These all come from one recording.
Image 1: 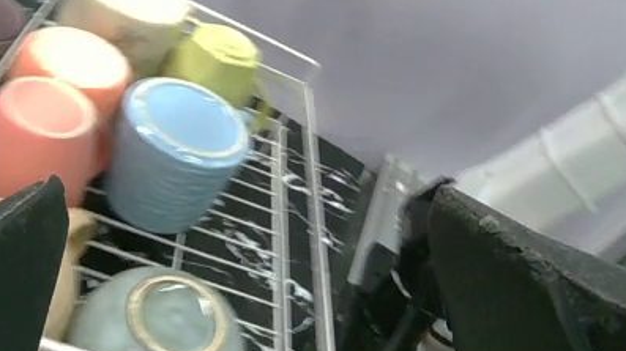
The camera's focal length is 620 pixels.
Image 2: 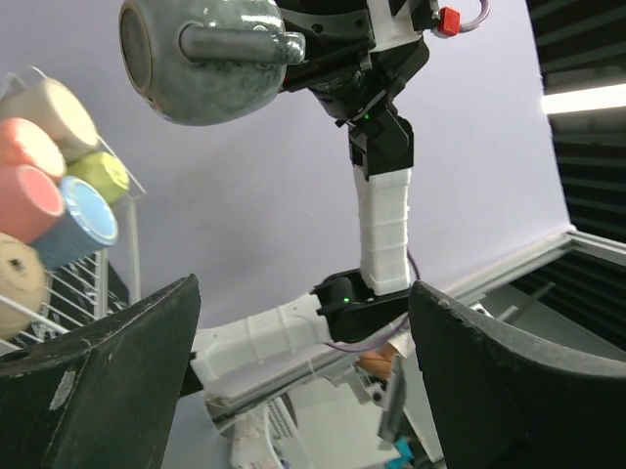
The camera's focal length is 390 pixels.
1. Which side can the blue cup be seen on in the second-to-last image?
Left.
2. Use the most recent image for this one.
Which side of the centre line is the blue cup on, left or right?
Left.
